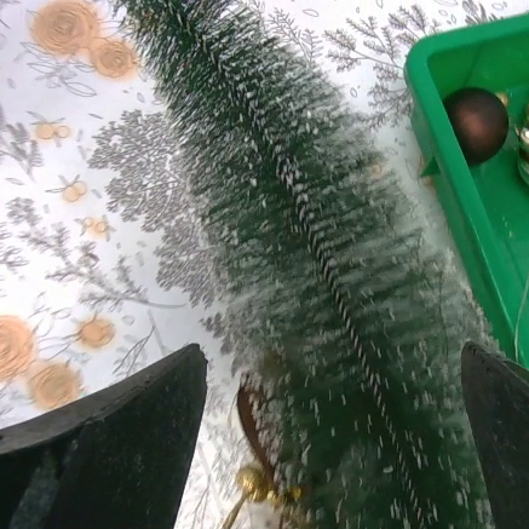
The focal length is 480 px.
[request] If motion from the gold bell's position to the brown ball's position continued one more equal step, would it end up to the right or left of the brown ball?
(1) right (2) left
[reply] 1
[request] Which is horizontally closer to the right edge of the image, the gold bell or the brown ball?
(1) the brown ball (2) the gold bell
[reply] 1
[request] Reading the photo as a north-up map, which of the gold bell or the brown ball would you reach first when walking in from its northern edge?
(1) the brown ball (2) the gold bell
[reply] 1
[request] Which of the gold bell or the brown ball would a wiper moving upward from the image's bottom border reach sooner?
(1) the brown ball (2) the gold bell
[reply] 2
